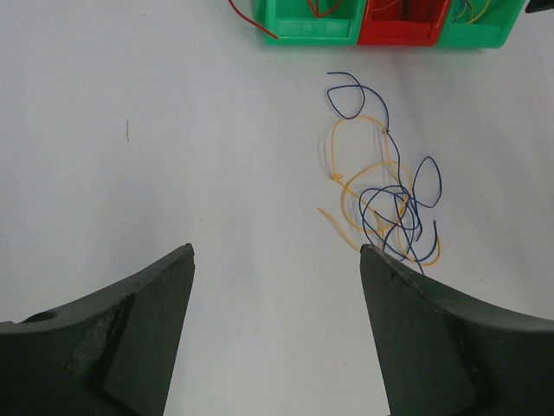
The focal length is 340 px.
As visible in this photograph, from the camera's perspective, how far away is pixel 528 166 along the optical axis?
0.489 m

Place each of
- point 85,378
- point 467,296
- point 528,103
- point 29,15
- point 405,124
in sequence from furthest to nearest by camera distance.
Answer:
1. point 528,103
2. point 405,124
3. point 29,15
4. point 467,296
5. point 85,378

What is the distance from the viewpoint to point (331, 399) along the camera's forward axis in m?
0.352

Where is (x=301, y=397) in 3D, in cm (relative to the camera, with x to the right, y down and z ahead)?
(2.2, 19.1, 34.4)

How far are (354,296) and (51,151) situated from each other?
0.351m

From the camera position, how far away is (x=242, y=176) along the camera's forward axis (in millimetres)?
377

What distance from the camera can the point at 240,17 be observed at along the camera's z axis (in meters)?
0.420

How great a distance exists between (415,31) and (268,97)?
0.216 m

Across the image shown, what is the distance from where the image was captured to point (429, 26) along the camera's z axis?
44.0 cm

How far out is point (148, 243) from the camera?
33.8 centimetres

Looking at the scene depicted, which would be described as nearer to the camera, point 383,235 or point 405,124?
point 383,235

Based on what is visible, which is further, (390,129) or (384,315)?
(390,129)

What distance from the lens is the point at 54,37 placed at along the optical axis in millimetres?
357

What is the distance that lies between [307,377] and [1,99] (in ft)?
1.365

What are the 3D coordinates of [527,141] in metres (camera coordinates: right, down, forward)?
(0.370, -0.103, 0.500)

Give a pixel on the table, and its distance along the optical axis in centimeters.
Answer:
(275, 251), 36.9 centimeters

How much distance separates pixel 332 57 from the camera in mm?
442

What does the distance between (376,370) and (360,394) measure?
1.20 inches
